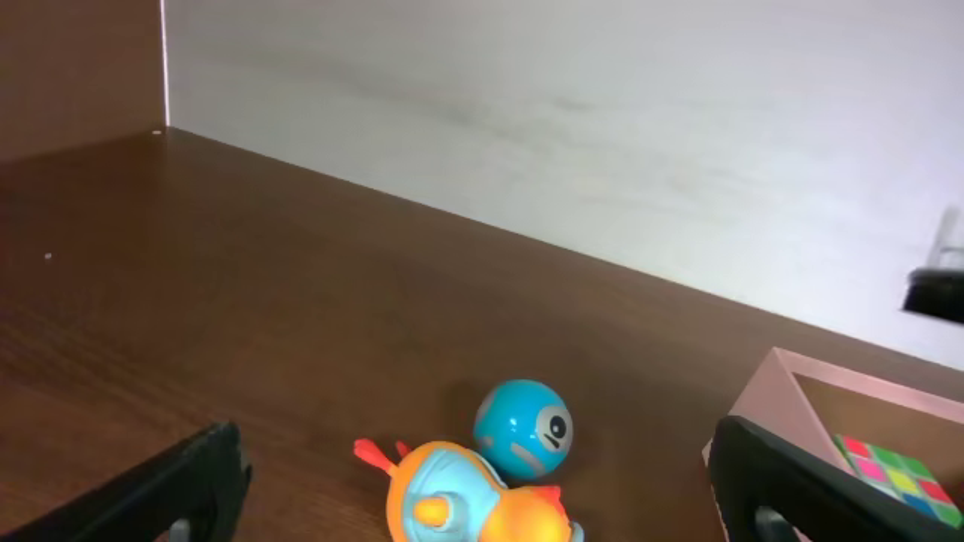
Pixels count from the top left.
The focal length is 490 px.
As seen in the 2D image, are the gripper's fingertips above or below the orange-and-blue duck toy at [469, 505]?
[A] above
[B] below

[A]

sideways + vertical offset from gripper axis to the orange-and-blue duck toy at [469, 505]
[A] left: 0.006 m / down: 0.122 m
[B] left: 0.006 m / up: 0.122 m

[A]

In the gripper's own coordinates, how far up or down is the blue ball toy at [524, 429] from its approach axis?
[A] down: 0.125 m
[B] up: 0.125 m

[A]

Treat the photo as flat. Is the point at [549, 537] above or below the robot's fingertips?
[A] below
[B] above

[A]

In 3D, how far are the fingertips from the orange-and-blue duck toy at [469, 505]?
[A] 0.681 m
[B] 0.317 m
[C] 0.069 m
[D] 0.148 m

[D]

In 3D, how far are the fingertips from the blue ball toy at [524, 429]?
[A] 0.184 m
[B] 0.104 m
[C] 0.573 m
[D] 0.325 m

[A]

